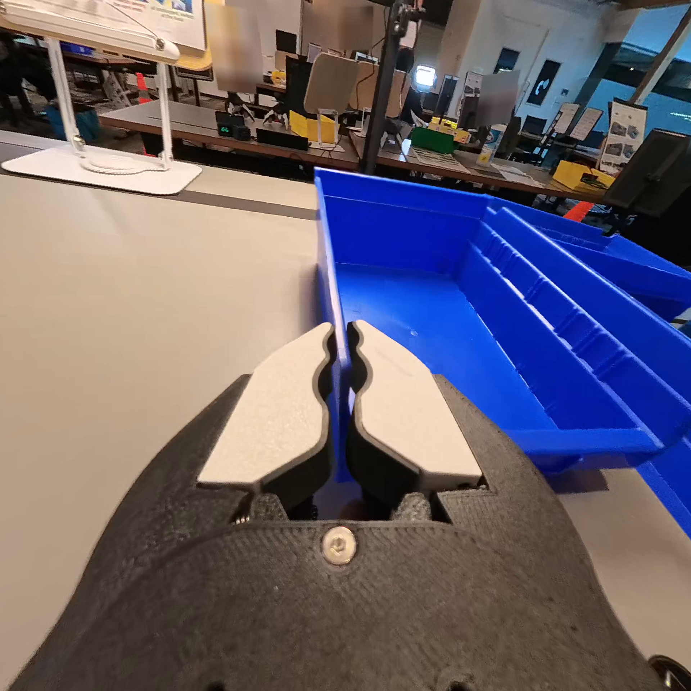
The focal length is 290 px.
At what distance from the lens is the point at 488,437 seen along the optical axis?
74 mm

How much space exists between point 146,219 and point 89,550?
1.221ft

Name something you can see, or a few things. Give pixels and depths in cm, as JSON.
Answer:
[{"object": "empty blue bin", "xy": [392, 235], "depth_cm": 35.5}]

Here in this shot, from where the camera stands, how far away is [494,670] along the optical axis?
0.124 ft

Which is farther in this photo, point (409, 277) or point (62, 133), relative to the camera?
point (62, 133)

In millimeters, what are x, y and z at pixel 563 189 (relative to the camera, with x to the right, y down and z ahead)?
(1303, -929, 1731)

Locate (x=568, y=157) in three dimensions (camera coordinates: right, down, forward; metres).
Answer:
(2.762, -2.330, 3.586)

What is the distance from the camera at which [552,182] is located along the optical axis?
1.821 meters

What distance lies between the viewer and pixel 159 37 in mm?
388

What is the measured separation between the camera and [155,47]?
39.2 centimetres

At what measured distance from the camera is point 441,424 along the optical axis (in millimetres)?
77

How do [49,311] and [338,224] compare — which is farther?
[338,224]

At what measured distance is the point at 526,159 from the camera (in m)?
3.903

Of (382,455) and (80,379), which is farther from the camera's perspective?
(80,379)

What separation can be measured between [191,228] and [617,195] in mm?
1846

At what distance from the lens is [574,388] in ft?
0.739

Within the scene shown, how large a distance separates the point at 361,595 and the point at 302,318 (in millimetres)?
255

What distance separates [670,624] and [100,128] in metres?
5.217
